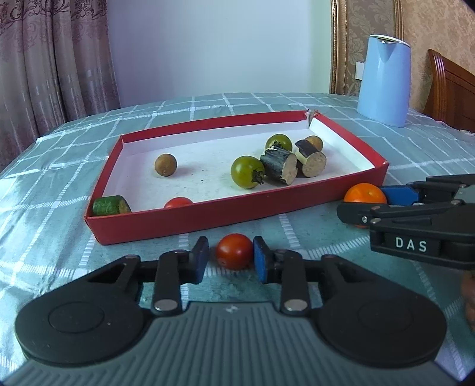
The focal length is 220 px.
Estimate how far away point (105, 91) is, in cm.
108.0
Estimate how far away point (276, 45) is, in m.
0.93
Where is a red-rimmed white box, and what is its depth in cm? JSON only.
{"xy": [205, 148], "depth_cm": 31.1}
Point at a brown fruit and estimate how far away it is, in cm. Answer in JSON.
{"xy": [165, 164], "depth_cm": 24.1}
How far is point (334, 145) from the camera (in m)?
0.31
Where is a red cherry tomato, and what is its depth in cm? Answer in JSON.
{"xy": [234, 251], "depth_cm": 14.0}
